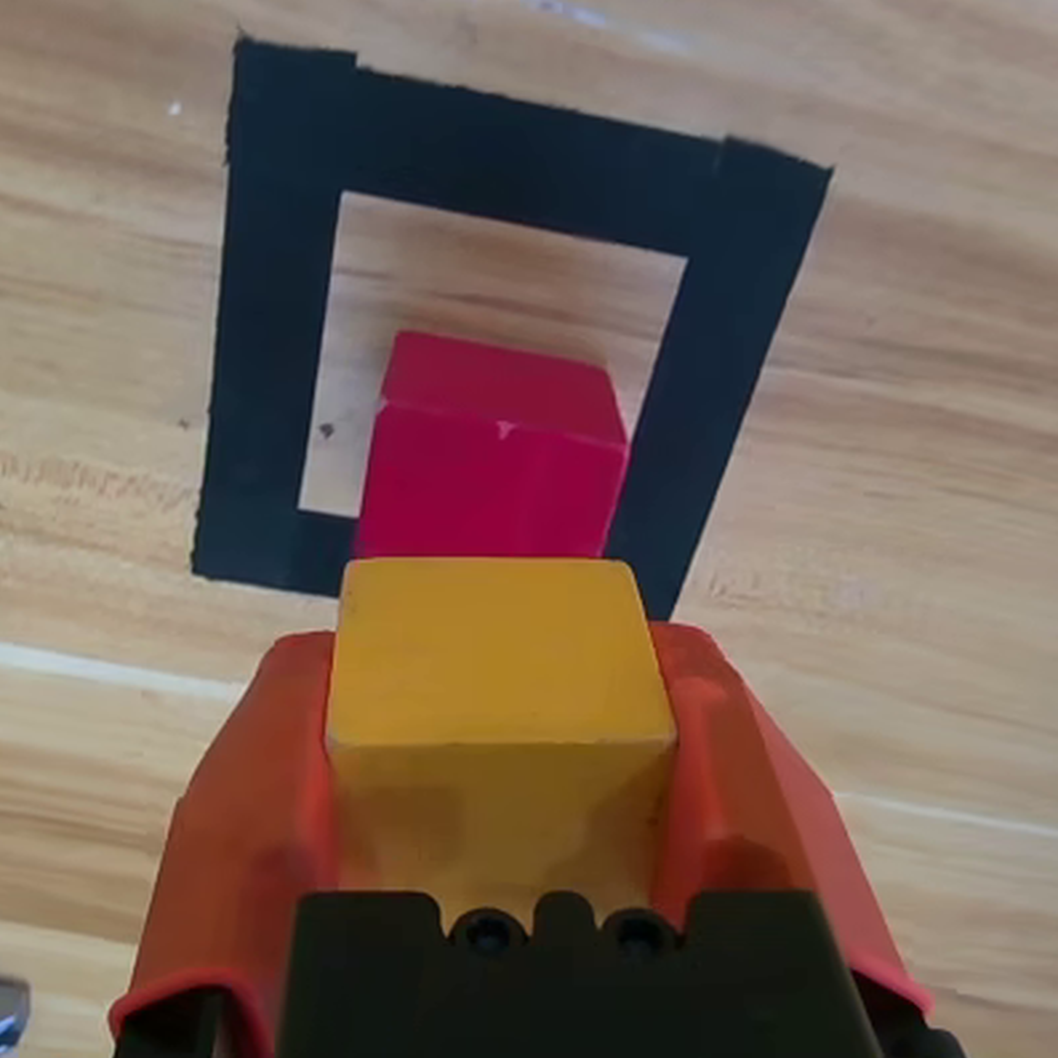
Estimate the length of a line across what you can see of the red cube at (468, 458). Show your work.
Actual size ≈ 4.0 cm
Edge pixels: (372, 442), (622, 484)
Apparent size = √((622 - 372)² + (484 - 442)²) = 254 px
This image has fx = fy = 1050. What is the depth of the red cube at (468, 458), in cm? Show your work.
Distance from the camera = focal length · actual size / apparent size = 1050 · 4.0 / 254 = 16.5 cm
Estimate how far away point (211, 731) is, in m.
0.244
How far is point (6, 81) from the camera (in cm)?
17.5
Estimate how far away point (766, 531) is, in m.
0.213
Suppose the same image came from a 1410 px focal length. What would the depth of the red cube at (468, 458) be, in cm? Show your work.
Distance from the camera = focal length · actual size / apparent size = 1410 · 4.0 / 254 = 22.2 cm
